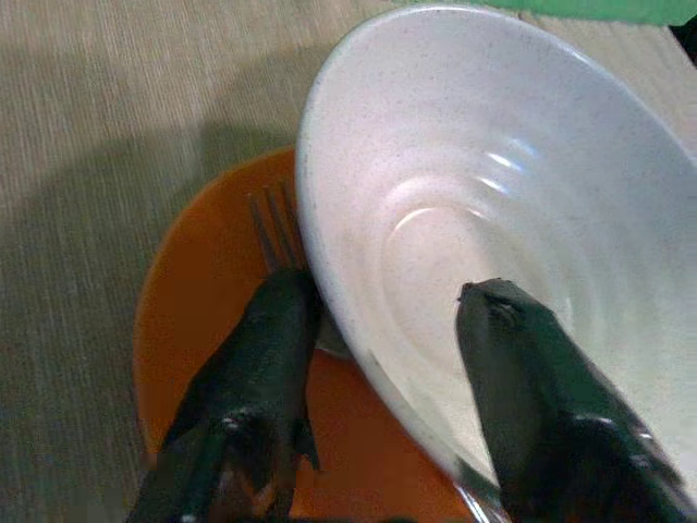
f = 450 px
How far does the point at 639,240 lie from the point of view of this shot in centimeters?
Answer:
16
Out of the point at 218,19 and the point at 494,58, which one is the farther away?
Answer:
point at 218,19
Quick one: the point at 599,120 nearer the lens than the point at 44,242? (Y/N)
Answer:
N.
